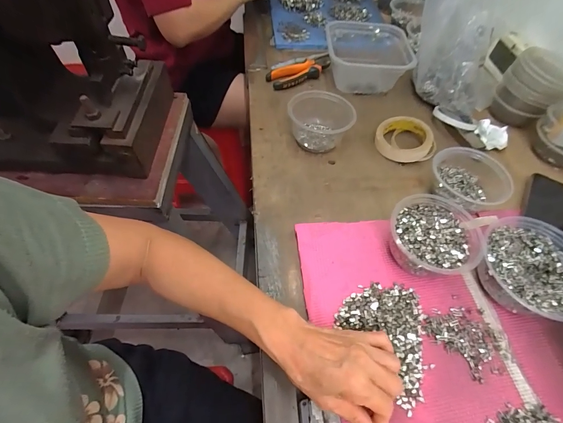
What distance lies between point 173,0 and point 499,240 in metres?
0.781

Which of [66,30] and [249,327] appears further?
[66,30]

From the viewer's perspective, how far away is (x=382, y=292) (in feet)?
1.267

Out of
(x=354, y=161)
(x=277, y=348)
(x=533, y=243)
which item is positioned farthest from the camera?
(x=354, y=161)

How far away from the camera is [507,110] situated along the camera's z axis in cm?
59.1

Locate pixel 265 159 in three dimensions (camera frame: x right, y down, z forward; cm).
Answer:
(-2.7, -8.9, 53.6)

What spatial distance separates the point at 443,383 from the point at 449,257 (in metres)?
0.144

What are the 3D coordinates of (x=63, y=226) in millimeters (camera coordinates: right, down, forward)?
(-182, 13, 267)

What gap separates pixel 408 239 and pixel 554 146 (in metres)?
0.393

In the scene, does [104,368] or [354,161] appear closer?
[104,368]

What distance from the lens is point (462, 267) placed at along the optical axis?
352mm

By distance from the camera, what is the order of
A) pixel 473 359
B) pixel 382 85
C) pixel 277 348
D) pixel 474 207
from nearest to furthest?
pixel 277 348 < pixel 473 359 < pixel 474 207 < pixel 382 85

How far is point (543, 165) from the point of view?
1.841 feet

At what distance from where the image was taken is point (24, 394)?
0.731 feet

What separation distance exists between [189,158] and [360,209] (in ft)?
1.678

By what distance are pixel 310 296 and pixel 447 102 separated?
0.491m

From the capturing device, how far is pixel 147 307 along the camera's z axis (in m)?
0.974

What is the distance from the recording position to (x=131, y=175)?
0.541 meters

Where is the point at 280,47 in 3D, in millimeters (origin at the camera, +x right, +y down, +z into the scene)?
(1, -389, 745)

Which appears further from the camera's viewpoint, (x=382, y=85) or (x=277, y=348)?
(x=382, y=85)

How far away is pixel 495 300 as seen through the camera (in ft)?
1.254

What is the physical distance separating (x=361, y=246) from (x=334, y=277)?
0.062m

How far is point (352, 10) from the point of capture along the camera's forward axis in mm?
822
